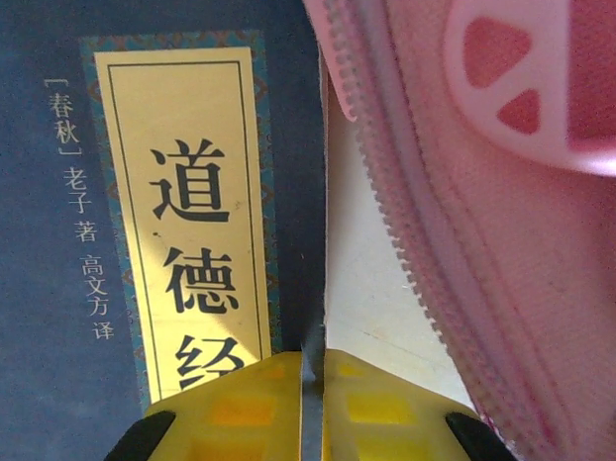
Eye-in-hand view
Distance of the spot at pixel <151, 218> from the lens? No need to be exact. 8 cm
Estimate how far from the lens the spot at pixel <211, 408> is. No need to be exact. 7 cm
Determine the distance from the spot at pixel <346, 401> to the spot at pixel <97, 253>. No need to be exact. 6 cm
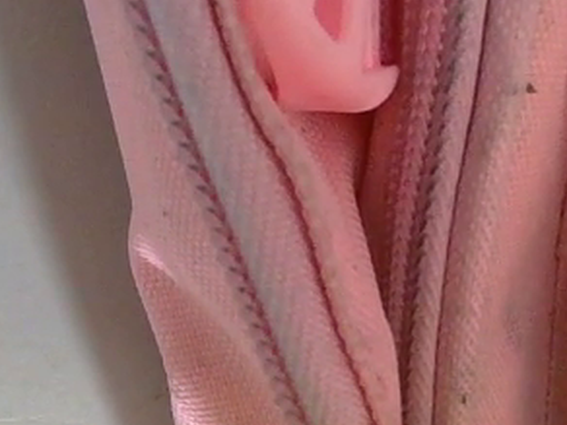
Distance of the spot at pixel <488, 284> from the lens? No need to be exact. 10 cm
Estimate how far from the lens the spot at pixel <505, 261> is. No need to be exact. 10 cm
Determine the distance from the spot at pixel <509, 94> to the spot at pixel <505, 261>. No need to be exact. 2 cm
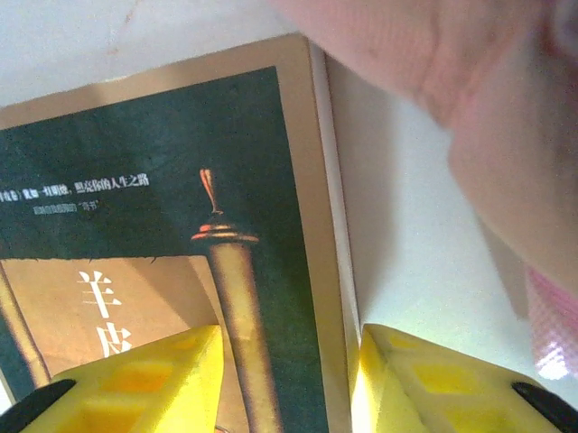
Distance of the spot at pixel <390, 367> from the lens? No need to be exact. 7 cm
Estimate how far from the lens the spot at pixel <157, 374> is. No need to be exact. 7 cm
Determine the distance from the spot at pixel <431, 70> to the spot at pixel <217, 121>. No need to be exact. 4 cm
